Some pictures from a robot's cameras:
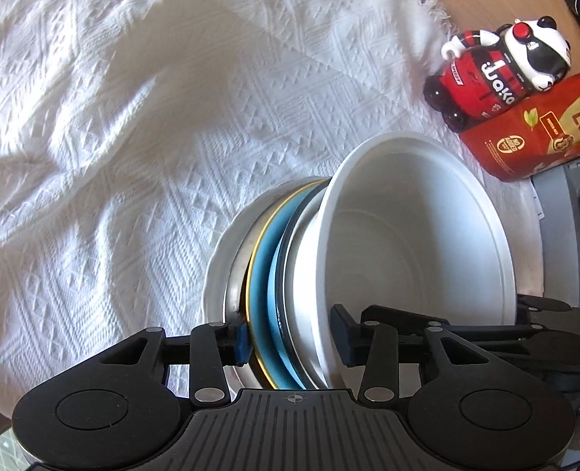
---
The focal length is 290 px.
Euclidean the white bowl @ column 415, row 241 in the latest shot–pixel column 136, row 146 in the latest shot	20.5cm
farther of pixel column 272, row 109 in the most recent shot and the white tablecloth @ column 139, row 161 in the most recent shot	pixel column 272, row 109 in the most recent shot
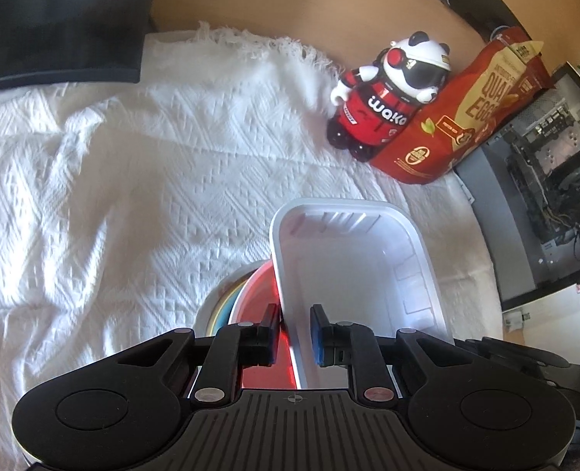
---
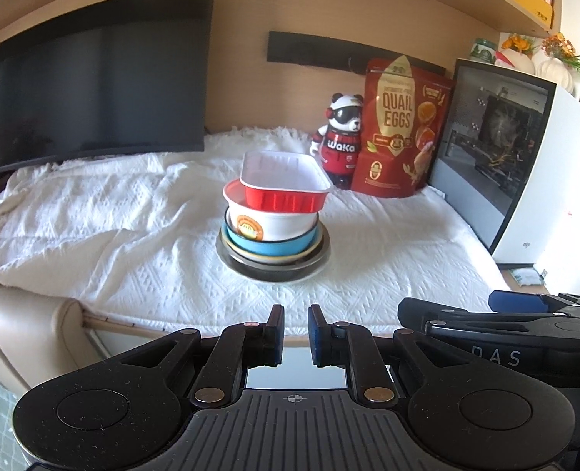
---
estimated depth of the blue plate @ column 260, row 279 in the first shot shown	12.0cm
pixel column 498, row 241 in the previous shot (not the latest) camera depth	47.3cm
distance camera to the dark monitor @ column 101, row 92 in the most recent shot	54.1cm
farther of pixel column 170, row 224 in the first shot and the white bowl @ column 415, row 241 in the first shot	pixel column 170, row 224 in the first shot
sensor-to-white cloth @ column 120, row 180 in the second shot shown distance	27.2cm
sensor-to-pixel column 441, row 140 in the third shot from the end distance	34.7cm
